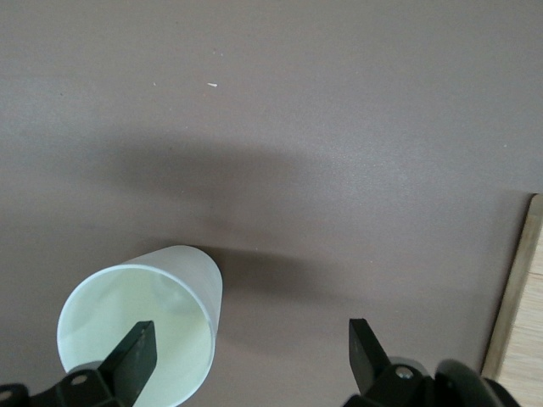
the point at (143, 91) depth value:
0.220 m
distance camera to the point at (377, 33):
0.212 m
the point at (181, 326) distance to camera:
0.224 m
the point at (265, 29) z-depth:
0.214 m
